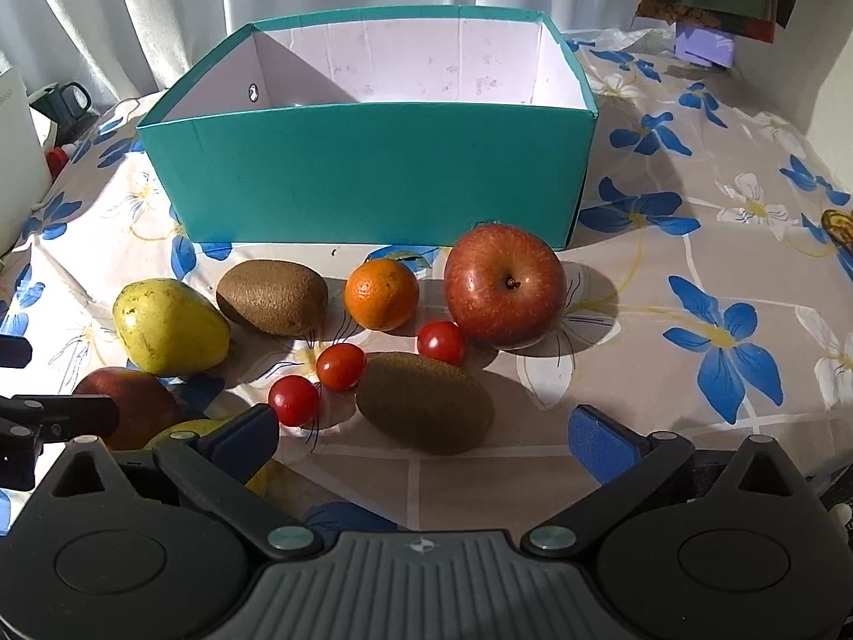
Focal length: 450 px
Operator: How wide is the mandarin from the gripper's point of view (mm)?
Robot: 41 mm
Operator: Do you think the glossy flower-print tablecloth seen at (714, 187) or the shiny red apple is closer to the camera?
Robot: the shiny red apple
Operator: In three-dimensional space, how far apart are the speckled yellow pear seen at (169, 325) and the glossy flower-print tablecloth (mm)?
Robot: 443 mm
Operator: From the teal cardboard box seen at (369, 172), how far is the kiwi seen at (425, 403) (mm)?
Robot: 137 mm
